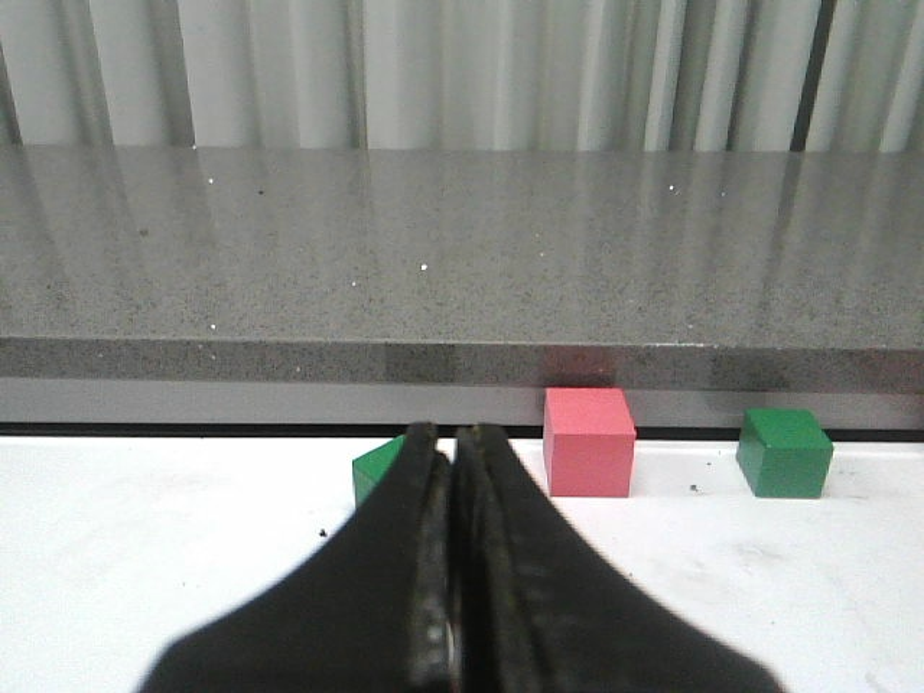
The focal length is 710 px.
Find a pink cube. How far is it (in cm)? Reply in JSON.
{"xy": [588, 441], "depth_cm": 51.0}
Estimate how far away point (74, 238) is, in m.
0.756
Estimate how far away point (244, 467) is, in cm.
56.9
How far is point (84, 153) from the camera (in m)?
1.093
